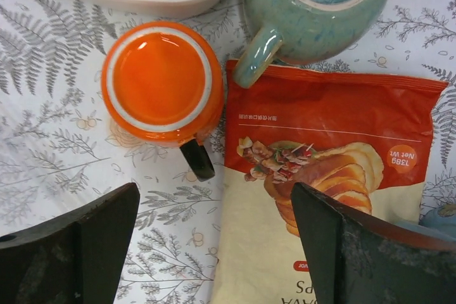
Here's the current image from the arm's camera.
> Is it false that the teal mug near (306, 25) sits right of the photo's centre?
no
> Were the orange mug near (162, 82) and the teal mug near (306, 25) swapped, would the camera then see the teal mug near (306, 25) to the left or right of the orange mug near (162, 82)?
left
